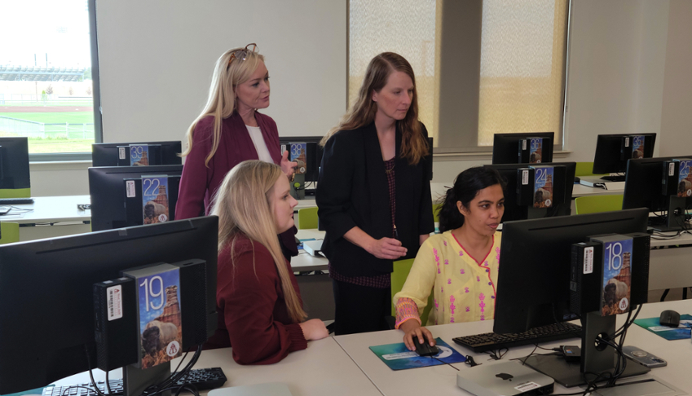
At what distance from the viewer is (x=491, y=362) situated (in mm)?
1525

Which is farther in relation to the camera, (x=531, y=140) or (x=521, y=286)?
(x=531, y=140)

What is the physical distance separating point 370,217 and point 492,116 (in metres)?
4.37

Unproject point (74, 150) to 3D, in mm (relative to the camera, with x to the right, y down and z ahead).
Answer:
(-2499, -439, 5180)

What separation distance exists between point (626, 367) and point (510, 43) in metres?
5.03

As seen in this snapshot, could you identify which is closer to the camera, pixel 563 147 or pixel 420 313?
pixel 420 313

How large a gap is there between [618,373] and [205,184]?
58.5 inches

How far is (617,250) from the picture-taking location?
139 cm

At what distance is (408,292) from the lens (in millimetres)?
1858

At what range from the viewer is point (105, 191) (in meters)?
2.51

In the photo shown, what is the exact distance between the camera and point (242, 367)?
4.82 feet

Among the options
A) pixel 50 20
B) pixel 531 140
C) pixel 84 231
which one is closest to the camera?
pixel 84 231

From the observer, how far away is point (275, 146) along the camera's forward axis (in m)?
2.36

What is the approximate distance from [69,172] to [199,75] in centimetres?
145

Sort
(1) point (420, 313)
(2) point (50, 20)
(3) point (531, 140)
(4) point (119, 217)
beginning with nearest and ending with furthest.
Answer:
1. (1) point (420, 313)
2. (4) point (119, 217)
3. (3) point (531, 140)
4. (2) point (50, 20)

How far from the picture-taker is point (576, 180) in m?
4.83

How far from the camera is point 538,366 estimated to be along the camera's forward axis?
148 cm

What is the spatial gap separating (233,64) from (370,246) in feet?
2.83

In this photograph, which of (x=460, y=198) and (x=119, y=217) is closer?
(x=460, y=198)

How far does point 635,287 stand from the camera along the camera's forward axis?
1.44 m

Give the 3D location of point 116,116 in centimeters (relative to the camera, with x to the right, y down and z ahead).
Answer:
(-205, -72, 501)

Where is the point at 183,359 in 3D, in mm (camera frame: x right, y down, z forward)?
(-402, 401, 1395)

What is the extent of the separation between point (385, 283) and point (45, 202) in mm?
2869
